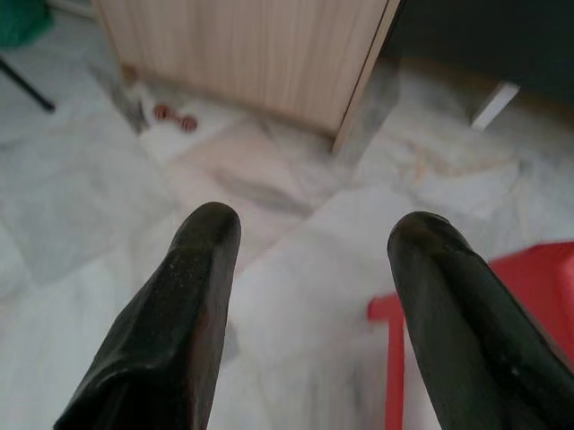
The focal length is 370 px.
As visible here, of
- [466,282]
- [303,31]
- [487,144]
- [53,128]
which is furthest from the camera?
[487,144]

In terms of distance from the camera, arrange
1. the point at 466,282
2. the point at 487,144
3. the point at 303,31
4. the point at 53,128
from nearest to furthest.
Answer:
the point at 466,282
the point at 303,31
the point at 53,128
the point at 487,144

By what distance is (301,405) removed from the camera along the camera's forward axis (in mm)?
647

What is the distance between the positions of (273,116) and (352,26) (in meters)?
0.33

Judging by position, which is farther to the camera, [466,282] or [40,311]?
[40,311]

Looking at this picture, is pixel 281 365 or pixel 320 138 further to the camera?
pixel 320 138

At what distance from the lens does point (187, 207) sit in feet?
2.59

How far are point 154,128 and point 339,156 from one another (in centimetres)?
44.9

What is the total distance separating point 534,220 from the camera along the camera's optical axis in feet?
2.94

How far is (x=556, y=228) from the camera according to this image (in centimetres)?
89.4

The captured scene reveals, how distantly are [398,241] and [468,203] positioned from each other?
89.6cm

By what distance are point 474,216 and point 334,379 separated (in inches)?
20.39

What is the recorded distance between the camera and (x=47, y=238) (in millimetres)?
732

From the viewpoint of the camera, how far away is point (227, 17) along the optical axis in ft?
2.14

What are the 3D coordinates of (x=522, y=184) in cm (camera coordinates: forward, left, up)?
(94.5, -61.4, 7.9)

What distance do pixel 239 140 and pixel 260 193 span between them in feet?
0.51

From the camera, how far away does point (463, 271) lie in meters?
0.07

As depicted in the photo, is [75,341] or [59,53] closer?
[75,341]

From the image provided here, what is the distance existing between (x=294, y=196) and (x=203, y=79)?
330mm

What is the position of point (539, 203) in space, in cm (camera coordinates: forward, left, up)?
(92.4, -64.4, 2.9)

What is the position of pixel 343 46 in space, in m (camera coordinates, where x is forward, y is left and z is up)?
(0.641, -0.098, 0.299)

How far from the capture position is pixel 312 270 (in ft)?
2.50

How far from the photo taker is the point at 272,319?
70.7 cm
